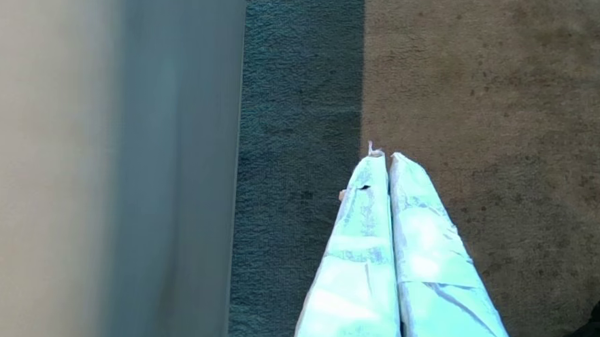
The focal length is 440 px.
Looking through the camera, the spot at pixel [63, 274] is about 0.19 m away.
In the real scene, the spot at pixel [511, 286] and the spot at pixel [587, 59] are separated by 0.33 m, point to point.
The Euclidean distance from the spot at pixel [581, 87] to the spot at pixel [581, 258] measures 0.24 m.
Along the camera's viewing axis, the spot at pixel [581, 87] is 0.58 m out.
Looking through the camera, the spot at pixel [511, 286] is about 0.56 m away.
